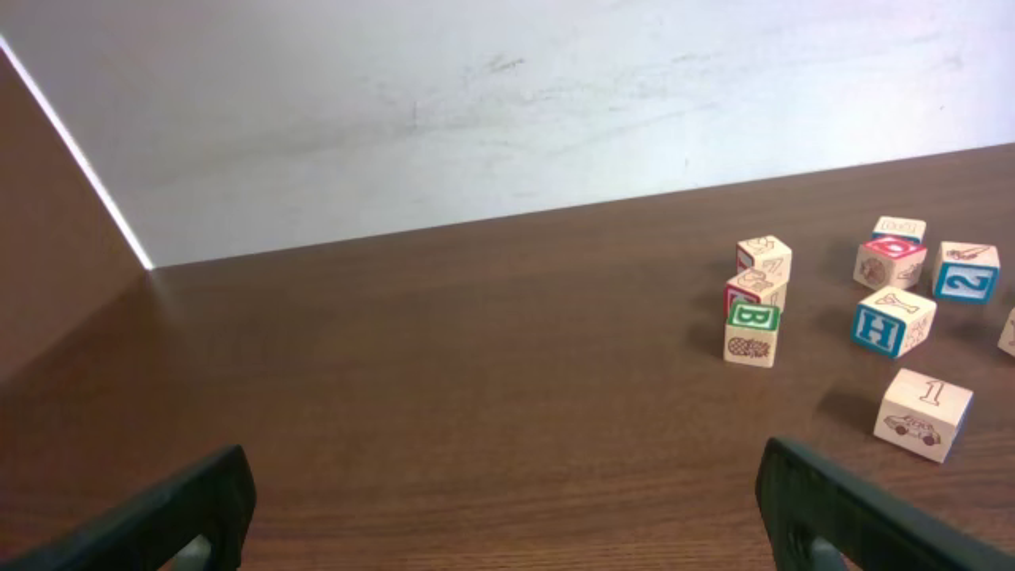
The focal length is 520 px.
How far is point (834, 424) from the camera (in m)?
0.294
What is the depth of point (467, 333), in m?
0.436
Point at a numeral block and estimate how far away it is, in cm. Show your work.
Location: (968, 264)
Opposite edges: (962, 300), (970, 245)
Size in the image = √((970 − 962)² + (300 − 245)²) = 56 px
Actual size ≈ 3.9 cm
Distance = focal length × actual size ÷ size in the image = 520 × 3.9 ÷ 56 = 36.2 cm
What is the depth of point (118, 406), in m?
0.433
